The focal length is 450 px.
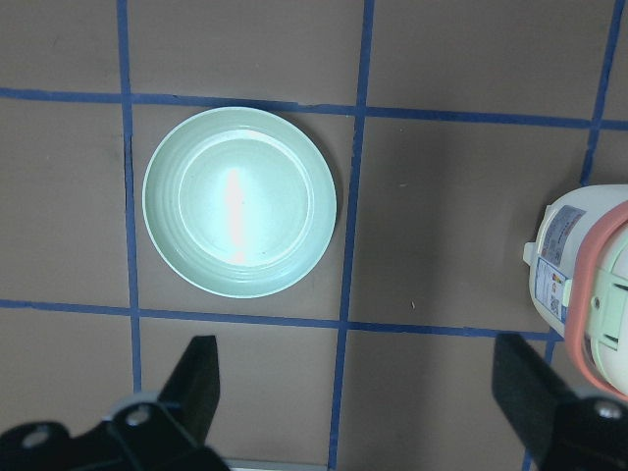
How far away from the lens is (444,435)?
53.5 centimetres

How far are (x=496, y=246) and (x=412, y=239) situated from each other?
9.1cm

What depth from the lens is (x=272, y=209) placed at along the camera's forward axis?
1.604ft

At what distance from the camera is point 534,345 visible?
0.51 metres

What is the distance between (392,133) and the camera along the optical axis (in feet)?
1.56

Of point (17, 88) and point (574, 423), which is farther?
point (17, 88)

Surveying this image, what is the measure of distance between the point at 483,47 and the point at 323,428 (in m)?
0.46

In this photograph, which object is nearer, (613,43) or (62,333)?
(613,43)

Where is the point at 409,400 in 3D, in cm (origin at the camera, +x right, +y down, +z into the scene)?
(10.6, 19.4, 52.8)

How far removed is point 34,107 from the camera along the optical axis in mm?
479

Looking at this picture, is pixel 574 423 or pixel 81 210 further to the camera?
pixel 81 210

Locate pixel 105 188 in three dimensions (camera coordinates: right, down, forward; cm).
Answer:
(-23.1, -5.0, 49.2)

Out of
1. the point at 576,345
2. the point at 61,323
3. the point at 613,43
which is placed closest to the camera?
the point at 576,345

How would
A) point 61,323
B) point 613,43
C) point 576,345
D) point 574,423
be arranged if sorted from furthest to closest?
point 61,323
point 613,43
point 576,345
point 574,423

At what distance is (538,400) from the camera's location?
0.382 feet

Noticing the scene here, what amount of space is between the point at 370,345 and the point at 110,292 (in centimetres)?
30.1

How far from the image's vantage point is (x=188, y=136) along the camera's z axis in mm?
474

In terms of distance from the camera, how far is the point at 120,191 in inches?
19.39

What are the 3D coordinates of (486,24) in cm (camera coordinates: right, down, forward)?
(16.9, -21.2, 45.6)

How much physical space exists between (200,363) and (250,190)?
0.37 metres

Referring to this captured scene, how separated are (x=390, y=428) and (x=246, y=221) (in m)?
0.29

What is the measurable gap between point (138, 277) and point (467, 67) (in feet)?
1.37

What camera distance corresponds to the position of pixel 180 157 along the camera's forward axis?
18.83 inches
